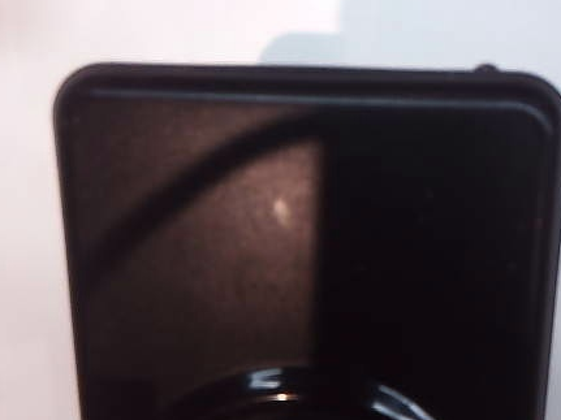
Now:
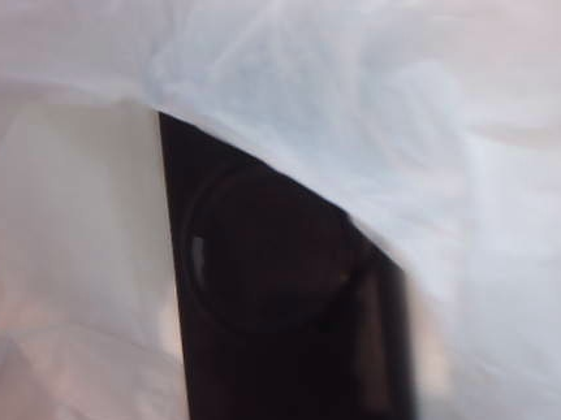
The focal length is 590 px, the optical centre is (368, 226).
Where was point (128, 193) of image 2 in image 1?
out of view
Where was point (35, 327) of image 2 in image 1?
out of view
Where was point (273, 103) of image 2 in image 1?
out of view
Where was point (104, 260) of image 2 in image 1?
out of view
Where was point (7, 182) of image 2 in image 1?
out of view
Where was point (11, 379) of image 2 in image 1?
out of view
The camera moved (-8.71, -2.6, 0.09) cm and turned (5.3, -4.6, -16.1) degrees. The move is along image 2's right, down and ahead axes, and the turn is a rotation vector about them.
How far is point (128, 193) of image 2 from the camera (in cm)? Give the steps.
In image 1: out of view, so can't triangulate
Estimated depth ≈ 20.8 cm
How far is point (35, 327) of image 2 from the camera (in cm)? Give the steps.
In image 1: out of view, so can't triangulate
Estimated depth ≈ 22.4 cm
